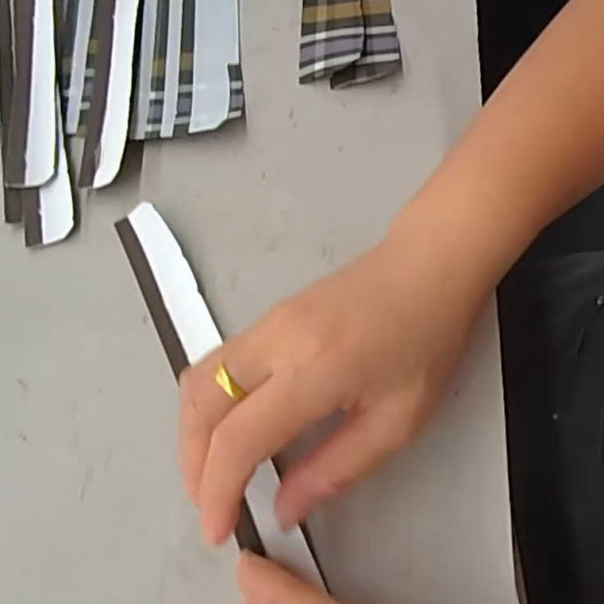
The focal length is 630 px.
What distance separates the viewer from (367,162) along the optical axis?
1.058 ft

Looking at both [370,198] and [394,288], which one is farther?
[370,198]

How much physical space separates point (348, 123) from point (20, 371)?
0.681 ft

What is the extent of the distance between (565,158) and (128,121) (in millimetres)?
220

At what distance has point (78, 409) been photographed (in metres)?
0.279

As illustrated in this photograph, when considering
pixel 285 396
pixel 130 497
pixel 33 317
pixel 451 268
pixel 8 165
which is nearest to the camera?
pixel 285 396

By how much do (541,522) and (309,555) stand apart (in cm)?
17.9

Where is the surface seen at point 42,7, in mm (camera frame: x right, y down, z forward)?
(-164, -186, 381)

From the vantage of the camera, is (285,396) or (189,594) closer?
(285,396)

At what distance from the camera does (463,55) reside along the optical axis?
338 millimetres

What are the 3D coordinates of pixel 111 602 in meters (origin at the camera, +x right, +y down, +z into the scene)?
(-0.073, 0.114, 0.243)

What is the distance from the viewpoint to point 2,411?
277mm

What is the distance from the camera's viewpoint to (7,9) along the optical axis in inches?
15.13

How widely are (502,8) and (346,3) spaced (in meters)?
0.274

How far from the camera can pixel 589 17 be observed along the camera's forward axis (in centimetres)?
28.3

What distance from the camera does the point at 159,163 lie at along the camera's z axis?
1.082 ft

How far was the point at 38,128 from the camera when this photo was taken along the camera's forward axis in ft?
1.104

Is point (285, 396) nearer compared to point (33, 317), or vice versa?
point (285, 396)

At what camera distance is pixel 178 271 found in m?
0.297

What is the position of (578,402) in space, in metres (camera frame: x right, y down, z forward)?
(0.158, 0.057, 0.374)

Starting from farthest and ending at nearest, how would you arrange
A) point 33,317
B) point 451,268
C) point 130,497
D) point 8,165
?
point 8,165 > point 33,317 > point 130,497 > point 451,268

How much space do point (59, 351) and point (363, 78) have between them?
0.703ft

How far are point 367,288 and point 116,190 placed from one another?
16.2cm
